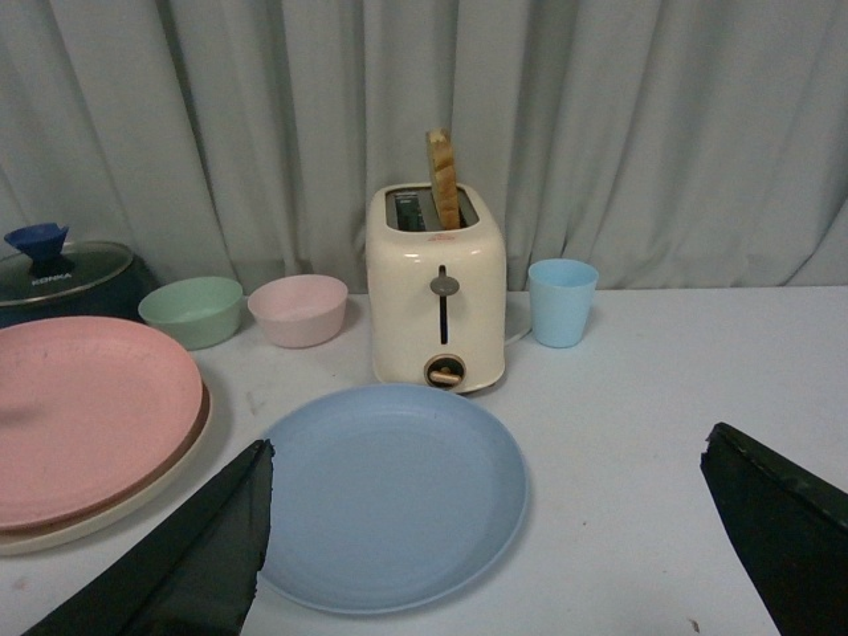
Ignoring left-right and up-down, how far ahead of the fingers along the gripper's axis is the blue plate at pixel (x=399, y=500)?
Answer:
0.212 meters
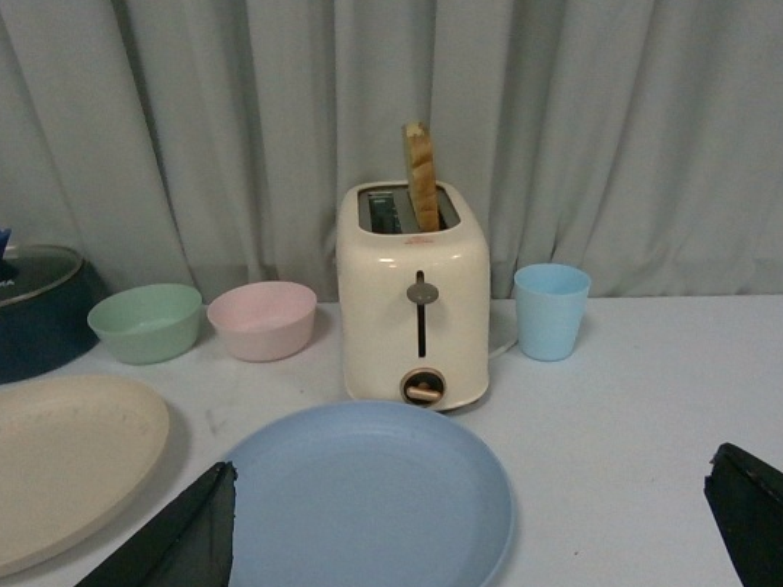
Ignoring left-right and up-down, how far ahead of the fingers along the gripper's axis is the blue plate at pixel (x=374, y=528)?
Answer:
0.212 meters
